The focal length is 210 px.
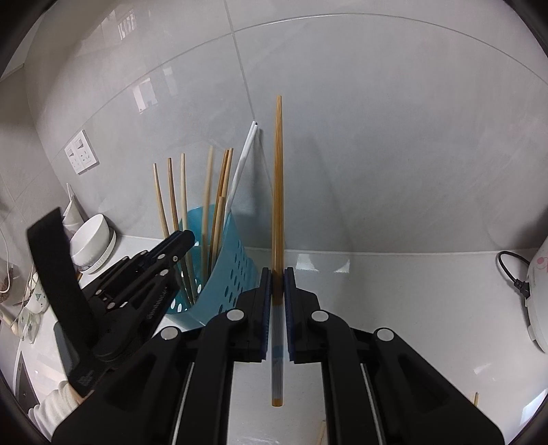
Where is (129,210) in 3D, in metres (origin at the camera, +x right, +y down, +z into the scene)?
(-0.360, -0.029, 0.417)

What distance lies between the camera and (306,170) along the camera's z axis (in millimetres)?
254

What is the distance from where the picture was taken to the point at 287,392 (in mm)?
199

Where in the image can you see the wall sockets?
[80, 157]

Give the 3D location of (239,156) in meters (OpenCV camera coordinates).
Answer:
(-0.051, -0.086, 0.260)

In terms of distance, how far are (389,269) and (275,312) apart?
253mm

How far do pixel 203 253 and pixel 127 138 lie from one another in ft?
0.825

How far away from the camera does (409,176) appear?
220 mm

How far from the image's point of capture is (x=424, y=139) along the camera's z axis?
18.3 centimetres

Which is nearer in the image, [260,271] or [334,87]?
[334,87]

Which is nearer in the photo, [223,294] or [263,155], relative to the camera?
[223,294]

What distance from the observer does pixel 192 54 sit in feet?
0.556

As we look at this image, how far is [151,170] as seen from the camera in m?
0.312

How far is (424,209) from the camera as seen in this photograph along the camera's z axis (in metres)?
0.244

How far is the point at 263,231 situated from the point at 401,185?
0.224 metres

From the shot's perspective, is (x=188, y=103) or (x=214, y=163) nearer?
(x=188, y=103)

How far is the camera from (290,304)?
0.296 ft

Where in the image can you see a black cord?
[520,285]

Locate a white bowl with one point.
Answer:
(90, 241)

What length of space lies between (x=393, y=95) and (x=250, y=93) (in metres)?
0.152

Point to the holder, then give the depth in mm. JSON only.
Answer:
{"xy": [236, 267], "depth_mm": 267}
